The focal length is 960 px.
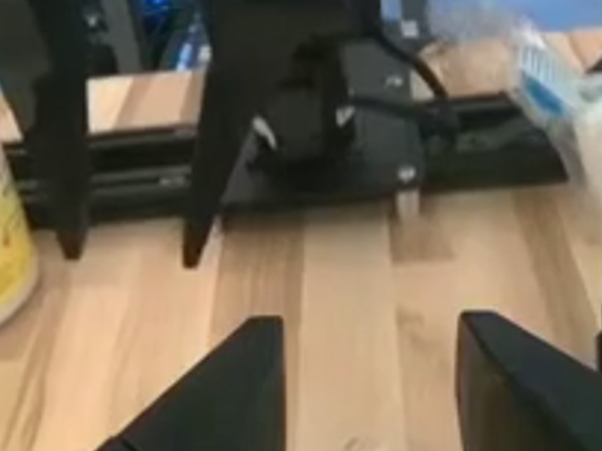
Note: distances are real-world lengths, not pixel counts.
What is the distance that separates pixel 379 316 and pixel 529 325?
6.8 cm

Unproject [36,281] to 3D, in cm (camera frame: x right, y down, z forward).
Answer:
(-13.8, 2.9, 50.0)

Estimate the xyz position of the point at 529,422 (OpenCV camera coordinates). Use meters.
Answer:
(0.019, 0.017, 0.083)

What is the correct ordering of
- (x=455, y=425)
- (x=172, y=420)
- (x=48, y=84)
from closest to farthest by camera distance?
(x=172, y=420) < (x=48, y=84) < (x=455, y=425)

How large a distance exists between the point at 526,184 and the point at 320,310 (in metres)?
0.143

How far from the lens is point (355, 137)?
0.528 meters

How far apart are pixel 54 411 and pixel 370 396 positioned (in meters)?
0.138

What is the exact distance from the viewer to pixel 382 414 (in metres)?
0.398

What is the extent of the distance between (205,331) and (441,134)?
0.587 ft

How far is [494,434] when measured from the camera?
93 millimetres

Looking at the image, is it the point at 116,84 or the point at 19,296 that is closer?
the point at 19,296

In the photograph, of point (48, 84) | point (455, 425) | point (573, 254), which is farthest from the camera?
point (573, 254)

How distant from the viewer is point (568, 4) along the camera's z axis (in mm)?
2640

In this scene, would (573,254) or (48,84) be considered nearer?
(48,84)

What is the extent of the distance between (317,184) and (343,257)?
0.148 ft

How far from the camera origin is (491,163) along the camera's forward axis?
0.516m

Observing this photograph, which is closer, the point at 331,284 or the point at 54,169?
the point at 54,169

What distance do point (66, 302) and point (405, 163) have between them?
189 millimetres

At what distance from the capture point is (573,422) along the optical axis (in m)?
0.078

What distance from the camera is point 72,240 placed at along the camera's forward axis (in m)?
0.244

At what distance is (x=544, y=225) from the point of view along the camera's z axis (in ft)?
1.597

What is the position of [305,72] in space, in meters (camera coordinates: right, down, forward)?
(0.002, -0.079, 0.487)

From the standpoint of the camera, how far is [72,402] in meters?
0.426
